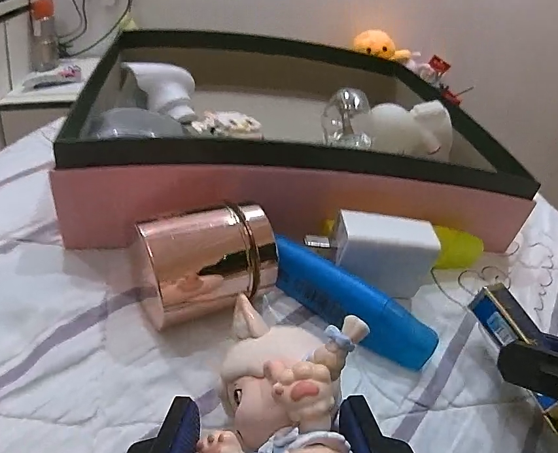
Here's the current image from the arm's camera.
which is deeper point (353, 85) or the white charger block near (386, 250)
Point (353, 85).
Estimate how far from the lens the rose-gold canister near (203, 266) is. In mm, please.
144mm.
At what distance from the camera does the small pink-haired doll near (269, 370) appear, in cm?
10.7cm.
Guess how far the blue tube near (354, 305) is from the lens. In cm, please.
16.6cm.
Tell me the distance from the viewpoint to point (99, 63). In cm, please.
24.0cm.
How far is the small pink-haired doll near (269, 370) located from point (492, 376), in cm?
12.9cm.
